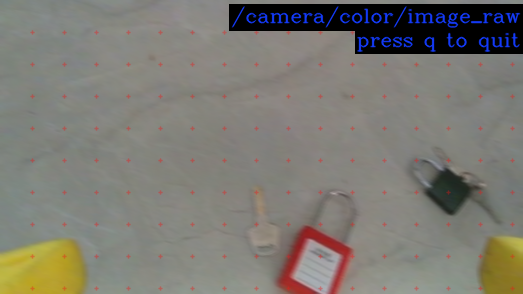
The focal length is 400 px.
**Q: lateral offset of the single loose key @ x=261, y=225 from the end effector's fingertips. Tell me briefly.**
Estimate: 13 mm to the left.

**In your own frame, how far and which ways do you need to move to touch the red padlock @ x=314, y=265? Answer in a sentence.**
Move 25 mm to the right, 147 mm down and 133 mm forward.

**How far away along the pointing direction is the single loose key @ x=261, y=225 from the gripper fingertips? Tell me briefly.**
165 mm more.

